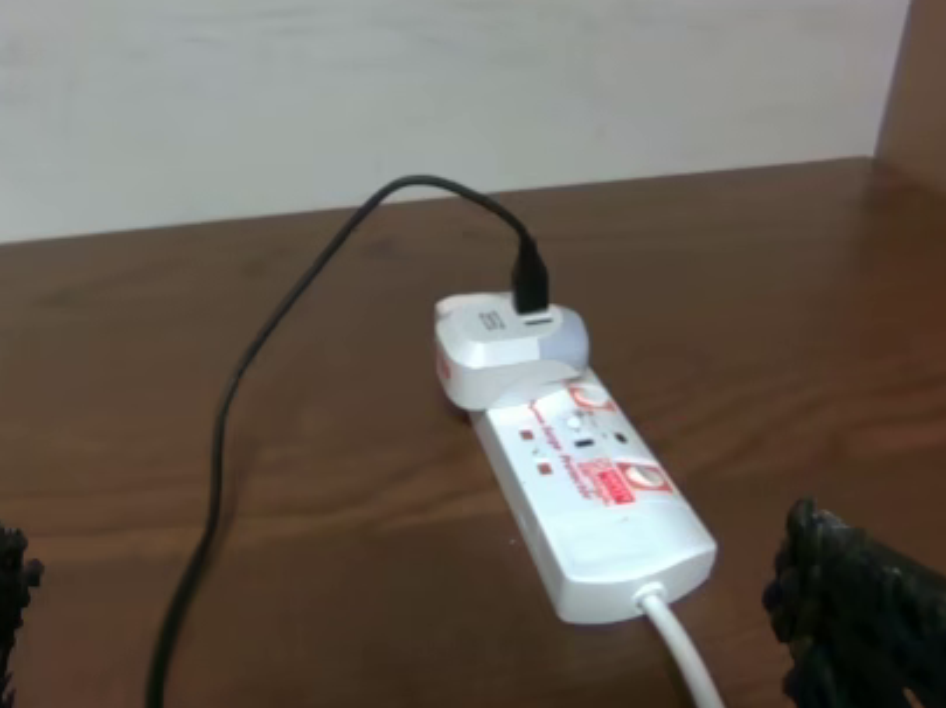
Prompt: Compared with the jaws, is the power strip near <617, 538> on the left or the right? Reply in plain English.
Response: To bring the tool in line with the power strip near <617, 538>, nudge it right.

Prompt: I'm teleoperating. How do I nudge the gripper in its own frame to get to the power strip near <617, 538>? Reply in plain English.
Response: Measured from the fingertips in the gripper frame, the power strip near <617, 538> lies 8.7 cm to the right, 12.2 cm down and 14.9 cm forward.

